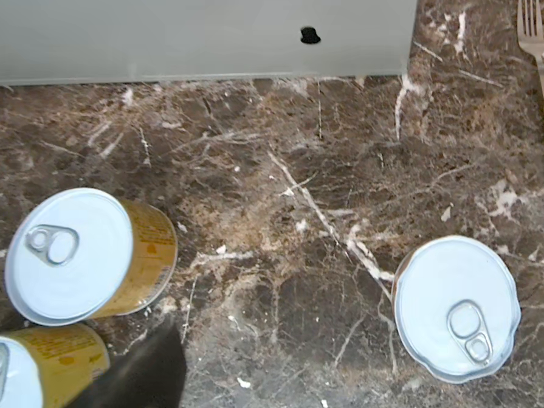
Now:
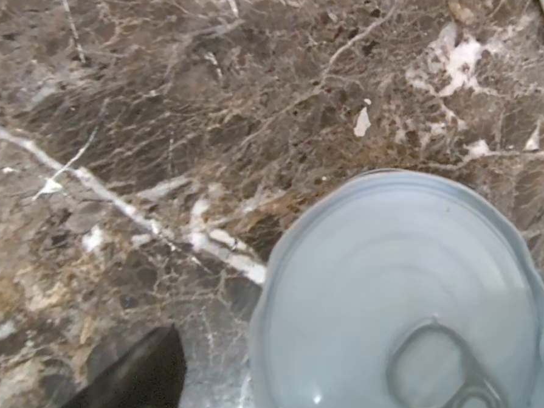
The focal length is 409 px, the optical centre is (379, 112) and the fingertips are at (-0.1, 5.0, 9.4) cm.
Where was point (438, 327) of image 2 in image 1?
[472, 301]
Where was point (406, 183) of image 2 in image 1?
[473, 243]
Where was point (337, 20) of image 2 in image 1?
[446, 158]
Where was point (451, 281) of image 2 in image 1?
[482, 286]
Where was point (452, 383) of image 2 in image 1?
[472, 327]
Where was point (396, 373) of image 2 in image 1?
[451, 317]
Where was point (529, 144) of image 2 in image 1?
[530, 256]
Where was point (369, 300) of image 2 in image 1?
[447, 283]
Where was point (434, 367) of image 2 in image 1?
[467, 318]
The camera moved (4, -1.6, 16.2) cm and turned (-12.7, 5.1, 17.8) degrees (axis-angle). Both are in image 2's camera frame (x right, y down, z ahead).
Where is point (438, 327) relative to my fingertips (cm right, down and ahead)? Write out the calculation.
In image 1: (472, 301)
Lens distortion: small, but non-square pixels can throw off triangulation
Depth by eye: about 10.0 cm
Right of the camera: about 1.4 cm
Down from the camera: about 4.9 cm
From the fingertips = (right, down, depth) - fingertips = (1.4, 4.9, 10.0) - (-0.1, 5.0, 9.4) = (1.5, -0.1, 0.6) cm
Between the fingers? maybe
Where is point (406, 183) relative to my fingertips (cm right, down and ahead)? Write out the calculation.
In image 1: (473, 243)
Lens distortion: small, but non-square pixels can throw off triangulation
Depth by eye: about 10.3 cm
Right of the camera = (x - centre x) * depth / focal length = (406 - 379) * 10.3 / 409 = 0.7 cm
Down from the camera = (y - centre y) * depth / focal length = (183 - 112) * 10.3 / 409 = 1.8 cm
From the fingertips = (right, down, depth) - fingertips = (0.7, 1.8, 10.3) - (-0.1, 5.0, 9.4) = (0.8, -3.2, 0.9) cm
Between the fingers? no
